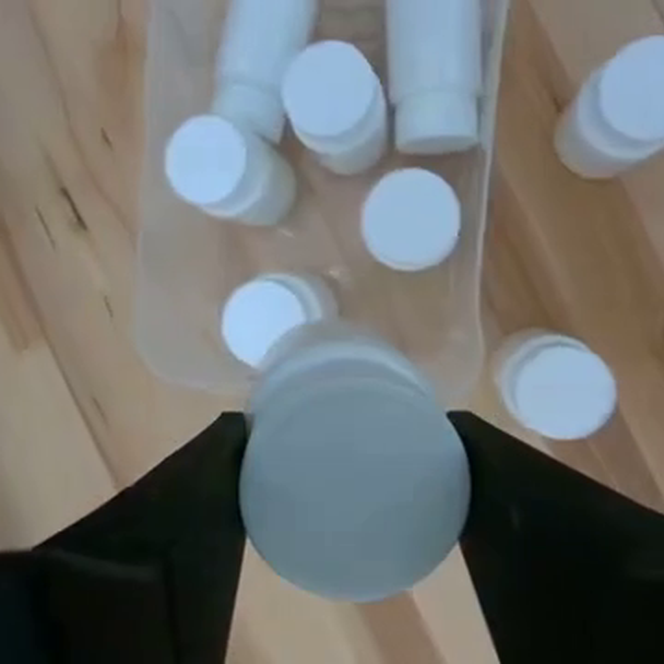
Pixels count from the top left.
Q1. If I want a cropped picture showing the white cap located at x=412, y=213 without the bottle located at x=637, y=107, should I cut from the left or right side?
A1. right

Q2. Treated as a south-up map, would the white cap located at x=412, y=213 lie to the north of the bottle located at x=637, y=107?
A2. yes

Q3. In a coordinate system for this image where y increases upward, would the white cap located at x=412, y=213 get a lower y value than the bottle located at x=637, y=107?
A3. yes

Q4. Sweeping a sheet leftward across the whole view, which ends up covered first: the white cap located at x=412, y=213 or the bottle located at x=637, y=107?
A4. the bottle

